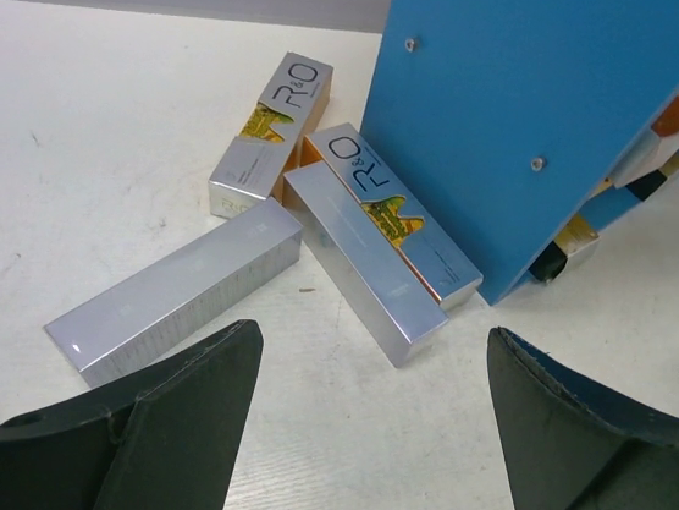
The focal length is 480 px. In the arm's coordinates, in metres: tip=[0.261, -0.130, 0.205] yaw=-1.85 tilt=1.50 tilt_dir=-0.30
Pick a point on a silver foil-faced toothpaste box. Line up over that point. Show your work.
Silver foil-faced toothpaste box: at (246, 177)
Spot straight below the gripper: (309, 475)
Gap right in the image ≈ -0.075 m
Gap up in the image ≈ 0.200 m
Image right, in the arm's axes = (cos(yaw), sin(yaw)) = (cos(-1.85), sin(-1.85)) = (-0.276, -0.961)
Image up, in the arm's axes = (-sin(yaw), cos(yaw)) = (0.961, -0.276)
Move = gap right × image right + gap up × image up = -0.075 × (-0.276, -0.961) + 0.200 × (0.961, -0.276) = (0.213, 0.017) m
Goal = tip + move = (0.261, -0.130) + (0.213, 0.017) = (0.474, -0.113) m
Length of the move = √(0.213² + 0.017²) = 0.214 m
Lined up already (within 0.02 m)? 0.214 ≥ 0.02, so no
